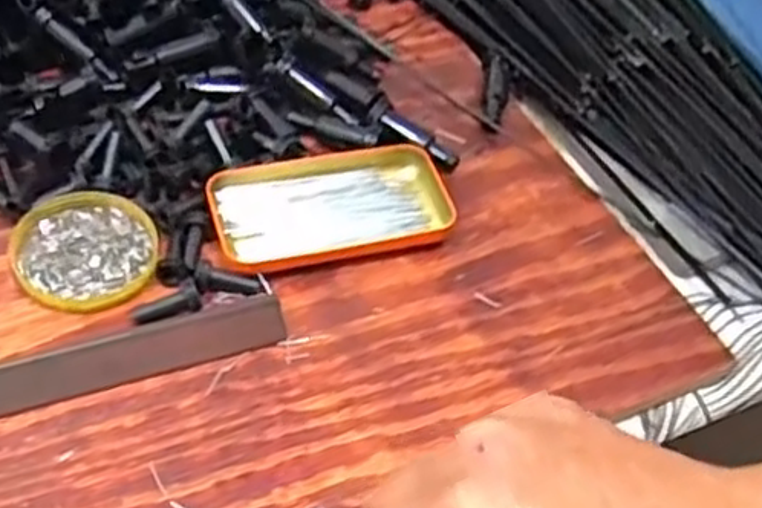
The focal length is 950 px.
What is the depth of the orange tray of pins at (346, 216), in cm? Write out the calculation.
Edges: (212, 225), (446, 186)
Real size ≈ 14.5 cm
Apparent size = √((446 − 212)² + (225 − 186)²) = 237 px
Distance = focal length × real size / apparent size = 950 × 14.5 / 237 = 58.1 cm
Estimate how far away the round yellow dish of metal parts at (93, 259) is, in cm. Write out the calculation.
Edges: (9, 251), (160, 251)
Real size ≈ 8.8 cm
Apparent size = 160 − 9 = 151 px
Distance = focal length × real size / apparent size = 950 × 8.8 / 151 = 55.4 cm
